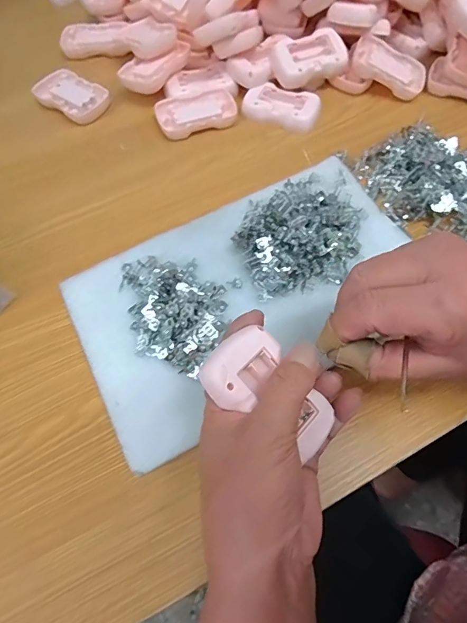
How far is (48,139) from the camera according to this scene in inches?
18.43

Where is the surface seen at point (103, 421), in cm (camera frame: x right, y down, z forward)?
(-10.4, 8.8, 32.3)

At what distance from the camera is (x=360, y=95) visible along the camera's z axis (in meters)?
0.494

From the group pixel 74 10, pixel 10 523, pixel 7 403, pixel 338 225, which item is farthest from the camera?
pixel 74 10

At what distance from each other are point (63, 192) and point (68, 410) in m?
0.240

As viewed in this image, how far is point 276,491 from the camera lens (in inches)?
7.89

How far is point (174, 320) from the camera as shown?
13.17 inches

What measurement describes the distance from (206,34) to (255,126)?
112 mm

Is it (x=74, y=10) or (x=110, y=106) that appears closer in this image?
(x=110, y=106)

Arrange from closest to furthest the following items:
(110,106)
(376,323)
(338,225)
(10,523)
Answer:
(376,323) < (10,523) < (338,225) < (110,106)

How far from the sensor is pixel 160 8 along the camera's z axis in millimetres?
500

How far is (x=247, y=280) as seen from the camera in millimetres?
364

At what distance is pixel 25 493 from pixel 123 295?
16.8 centimetres

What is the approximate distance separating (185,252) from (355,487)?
0.794ft

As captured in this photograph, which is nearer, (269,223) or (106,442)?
(106,442)

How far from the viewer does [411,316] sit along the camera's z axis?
7.92 inches

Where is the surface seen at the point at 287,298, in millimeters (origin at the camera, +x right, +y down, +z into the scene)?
(46, -12, 350)

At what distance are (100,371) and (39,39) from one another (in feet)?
1.744

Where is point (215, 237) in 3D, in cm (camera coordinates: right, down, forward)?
(-1.7, -7.0, 38.7)

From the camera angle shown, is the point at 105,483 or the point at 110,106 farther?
the point at 110,106

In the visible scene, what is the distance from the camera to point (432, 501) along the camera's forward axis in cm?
97.5

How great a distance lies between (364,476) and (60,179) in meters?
0.414

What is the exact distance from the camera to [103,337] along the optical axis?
1.109 feet
